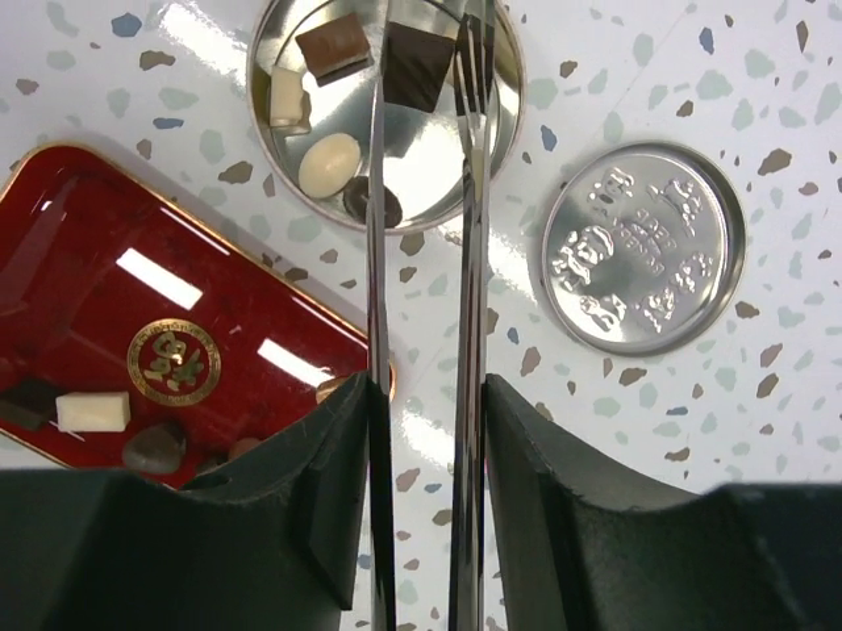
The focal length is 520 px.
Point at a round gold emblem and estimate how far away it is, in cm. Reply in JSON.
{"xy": [174, 360], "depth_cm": 31.6}
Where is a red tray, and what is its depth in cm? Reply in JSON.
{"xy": [119, 285], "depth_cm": 30.4}
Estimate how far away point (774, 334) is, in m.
0.364
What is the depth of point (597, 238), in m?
0.333
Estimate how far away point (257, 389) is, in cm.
32.5
